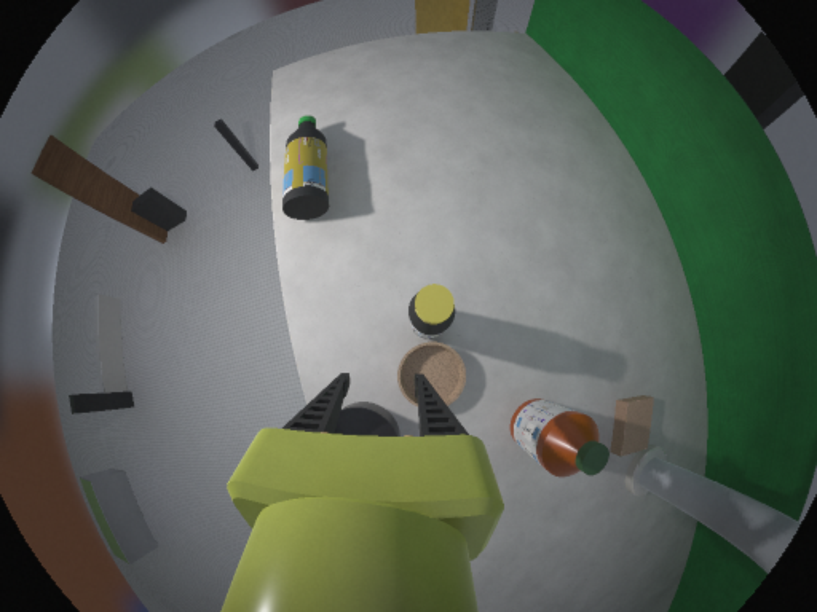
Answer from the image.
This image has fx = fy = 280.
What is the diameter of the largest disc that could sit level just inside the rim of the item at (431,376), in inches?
about 2.9in
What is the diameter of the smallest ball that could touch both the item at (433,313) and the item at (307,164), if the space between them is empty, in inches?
about 7.1in
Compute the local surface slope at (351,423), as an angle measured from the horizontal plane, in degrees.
about 0°
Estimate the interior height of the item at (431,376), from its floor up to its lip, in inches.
about 0.6in
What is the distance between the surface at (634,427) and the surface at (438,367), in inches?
about 12.3in
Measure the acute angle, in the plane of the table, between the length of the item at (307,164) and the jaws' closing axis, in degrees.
about 81°
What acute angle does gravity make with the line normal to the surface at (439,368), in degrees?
about 0°
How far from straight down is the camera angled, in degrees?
about 9°
